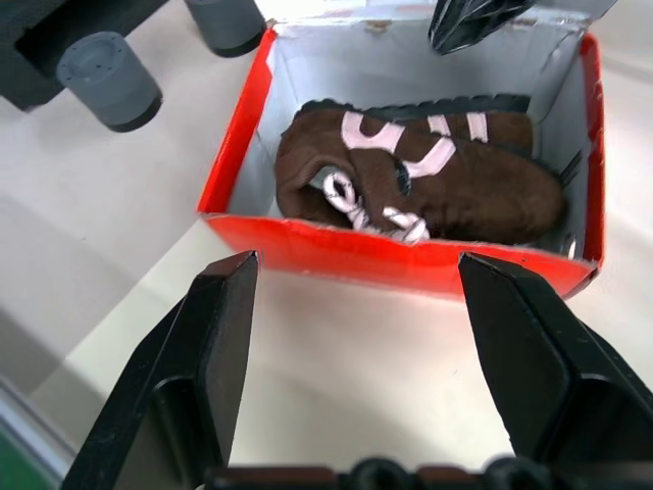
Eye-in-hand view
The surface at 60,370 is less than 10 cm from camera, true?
No.
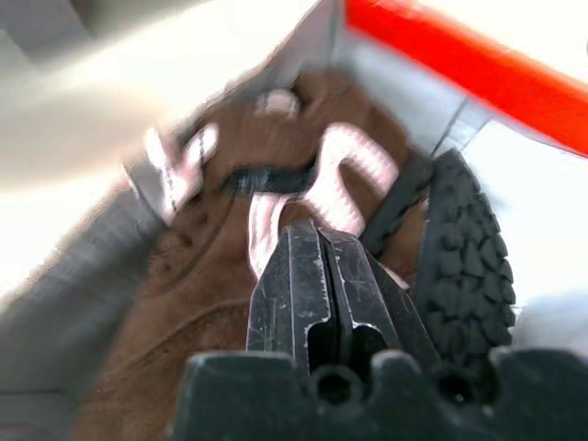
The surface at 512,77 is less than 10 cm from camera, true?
No.
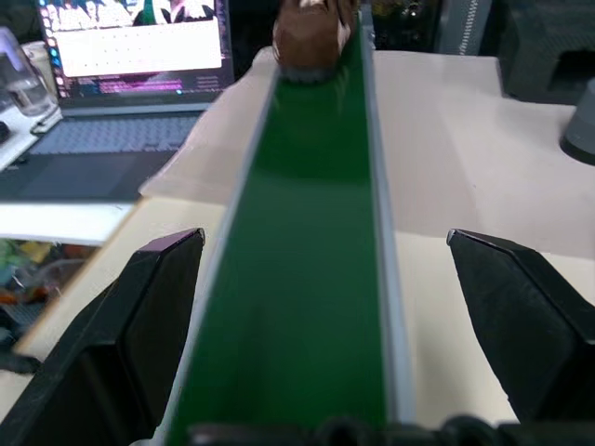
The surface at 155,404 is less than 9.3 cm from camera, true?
Yes.
